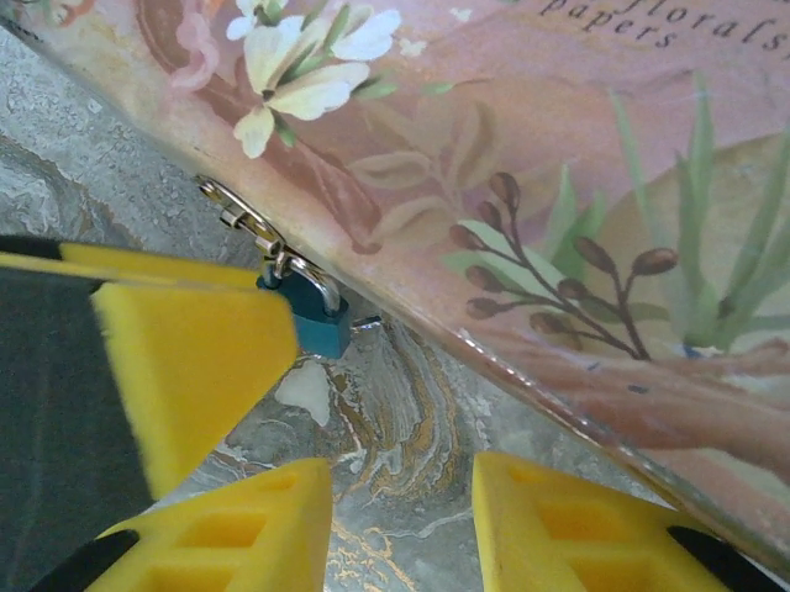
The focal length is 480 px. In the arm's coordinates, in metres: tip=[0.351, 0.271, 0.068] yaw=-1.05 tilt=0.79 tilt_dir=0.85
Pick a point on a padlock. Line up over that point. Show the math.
Padlock: at (322, 317)
Going straight down, the gripper lands at: (455, 467)
Offset right in the picture ≈ -0.023 m
Offset up in the picture ≈ 0.037 m
Picture right, in the arm's axes = (cos(yaw), sin(yaw)) = (cos(-1.05), sin(-1.05)) = (0.498, -0.867)
Picture up, in the arm's axes = (-sin(yaw), cos(yaw)) = (0.867, 0.498)
Move = offset right × picture right + offset up × picture up = -0.023 × (0.498, -0.867) + 0.037 × (0.867, 0.498) = (0.021, 0.038) m
New position = tip + move = (0.351, 0.271) + (0.021, 0.038) = (0.372, 0.309) m
Distance to move = √(0.021² + 0.038²) = 0.043 m
Lined up already (within 0.02 m)? 0.043 ≥ 0.02, so no
